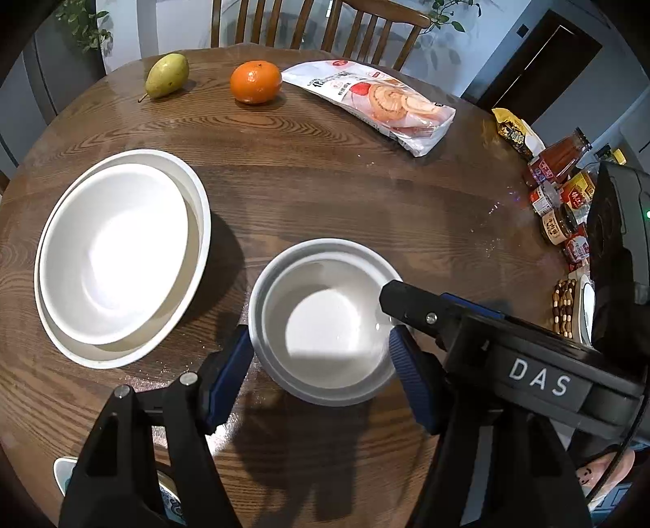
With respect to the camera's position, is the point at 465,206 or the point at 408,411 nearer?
the point at 408,411

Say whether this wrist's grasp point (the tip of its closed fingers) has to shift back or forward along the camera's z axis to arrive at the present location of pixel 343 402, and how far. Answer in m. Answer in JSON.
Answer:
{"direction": "back", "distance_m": 0.031}

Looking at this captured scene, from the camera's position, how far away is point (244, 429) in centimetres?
13.3

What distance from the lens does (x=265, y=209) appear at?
0.195 meters

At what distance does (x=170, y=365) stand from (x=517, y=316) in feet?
1.142

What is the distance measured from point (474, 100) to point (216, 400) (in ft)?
12.368

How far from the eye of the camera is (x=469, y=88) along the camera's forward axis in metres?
2.153

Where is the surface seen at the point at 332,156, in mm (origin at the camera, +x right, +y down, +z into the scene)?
(6, -110, 234)

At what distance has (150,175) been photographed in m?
0.122

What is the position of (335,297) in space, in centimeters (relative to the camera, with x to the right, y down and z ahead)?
(0.5, 1.8, 13.9)

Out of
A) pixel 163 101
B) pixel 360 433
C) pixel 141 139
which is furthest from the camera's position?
pixel 163 101

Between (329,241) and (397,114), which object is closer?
(329,241)

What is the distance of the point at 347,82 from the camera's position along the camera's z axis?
24.3 cm

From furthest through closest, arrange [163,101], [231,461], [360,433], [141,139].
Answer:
1. [163,101]
2. [141,139]
3. [360,433]
4. [231,461]

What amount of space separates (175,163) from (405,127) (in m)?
0.225

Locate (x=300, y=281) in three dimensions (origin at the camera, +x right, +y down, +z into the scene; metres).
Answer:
(-0.013, 0.008, 0.130)

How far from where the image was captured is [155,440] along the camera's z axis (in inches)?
4.33

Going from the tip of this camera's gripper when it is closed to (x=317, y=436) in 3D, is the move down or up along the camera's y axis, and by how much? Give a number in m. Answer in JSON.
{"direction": "down", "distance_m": 0.084}

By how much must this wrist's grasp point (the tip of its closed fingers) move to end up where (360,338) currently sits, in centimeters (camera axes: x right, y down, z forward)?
(1.9, 0.5, 0.0)

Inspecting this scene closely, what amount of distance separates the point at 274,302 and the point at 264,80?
23.7 centimetres

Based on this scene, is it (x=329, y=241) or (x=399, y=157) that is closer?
(x=329, y=241)

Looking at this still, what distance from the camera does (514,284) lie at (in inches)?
9.65

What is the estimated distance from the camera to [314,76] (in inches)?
10.37

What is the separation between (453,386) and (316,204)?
0.582 feet

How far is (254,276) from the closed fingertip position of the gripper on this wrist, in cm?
7.2

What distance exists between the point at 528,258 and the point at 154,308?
417 millimetres

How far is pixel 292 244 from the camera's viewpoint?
0.620ft
